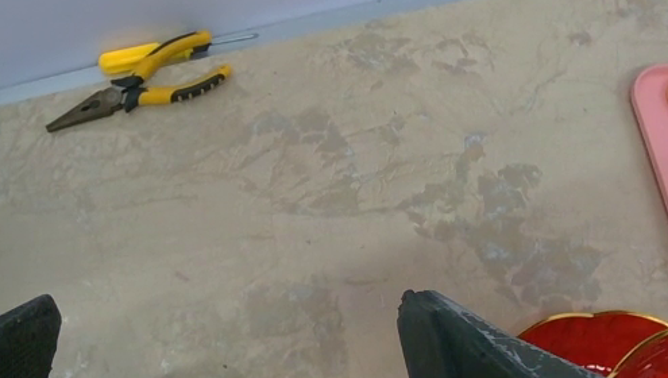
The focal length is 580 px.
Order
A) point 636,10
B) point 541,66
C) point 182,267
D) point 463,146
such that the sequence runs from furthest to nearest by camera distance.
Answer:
point 636,10 > point 541,66 > point 463,146 > point 182,267

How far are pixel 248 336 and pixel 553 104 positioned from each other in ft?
1.12

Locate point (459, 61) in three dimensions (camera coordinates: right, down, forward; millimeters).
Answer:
(113, -117, 552)

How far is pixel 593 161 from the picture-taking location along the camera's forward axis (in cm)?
53.4

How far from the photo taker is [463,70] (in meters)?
0.55

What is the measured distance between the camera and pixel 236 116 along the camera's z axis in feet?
1.64

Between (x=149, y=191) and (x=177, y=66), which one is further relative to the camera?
(x=177, y=66)

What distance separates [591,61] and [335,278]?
12.76 inches

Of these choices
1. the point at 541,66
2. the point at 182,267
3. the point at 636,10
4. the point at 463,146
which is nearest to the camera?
the point at 182,267

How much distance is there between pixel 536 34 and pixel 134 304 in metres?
0.44

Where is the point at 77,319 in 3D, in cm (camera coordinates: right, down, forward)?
(-19.5, 9.9, 41.9)

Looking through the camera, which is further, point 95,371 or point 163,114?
point 163,114

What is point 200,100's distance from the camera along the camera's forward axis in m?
0.50

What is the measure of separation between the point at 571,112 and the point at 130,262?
0.41 metres

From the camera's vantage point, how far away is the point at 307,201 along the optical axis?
1.578 ft

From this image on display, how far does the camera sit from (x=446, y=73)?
0.55 m

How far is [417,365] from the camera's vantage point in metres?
0.14

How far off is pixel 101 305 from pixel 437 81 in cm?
34.8

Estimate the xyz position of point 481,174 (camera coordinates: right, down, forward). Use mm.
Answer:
(124, -12, 514)

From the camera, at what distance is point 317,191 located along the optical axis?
48.6 cm

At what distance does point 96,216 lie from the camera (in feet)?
1.47

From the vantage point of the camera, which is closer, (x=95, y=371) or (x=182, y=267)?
(x=95, y=371)

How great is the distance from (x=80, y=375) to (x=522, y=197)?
0.38 metres
